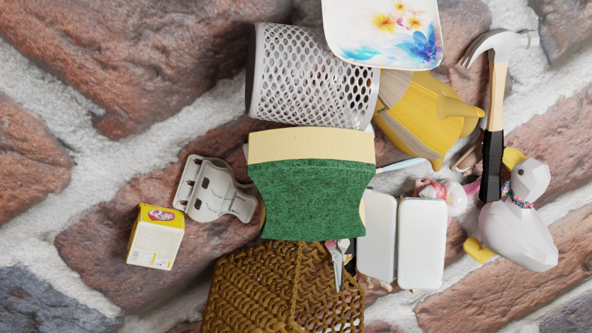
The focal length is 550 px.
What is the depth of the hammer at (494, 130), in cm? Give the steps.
Opposite edges: (523, 30), (482, 202)
Physical span parallel to the image plane: about 33.0 cm
Span in the image = sqrt((523 - 482)^2 + (202 - 30)^2) = 177 px
Distance = focal length * physical span / span in the image = 550 * 33.0 / 177 = 102.5 cm
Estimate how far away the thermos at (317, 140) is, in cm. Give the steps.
Opposite edges: (247, 145), (374, 144)
Physical span parallel to the image plane: about 22.7 cm
Span in the image = sqrt((374 - 247)^2 + (145 - 144)^2) = 127 px
Distance = focal length * physical span / span in the image = 550 * 22.7 / 127 = 98.3 cm
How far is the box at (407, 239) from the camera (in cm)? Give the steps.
Opposite edges: (403, 197), (403, 289)
Physical span parallel to the image plane: about 17.9 cm
Span in the image = 289 - 197 = 92 px
Distance = focal length * physical span / span in the image = 550 * 17.9 / 92 = 107.0 cm
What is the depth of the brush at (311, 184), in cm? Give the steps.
Opposite edges: (247, 172), (375, 172)
Physical span parallel to the image plane: about 21.9 cm
Span in the image = 375 - 247 = 128 px
Distance = focal length * physical span / span in the image = 550 * 21.9 / 128 = 94.1 cm
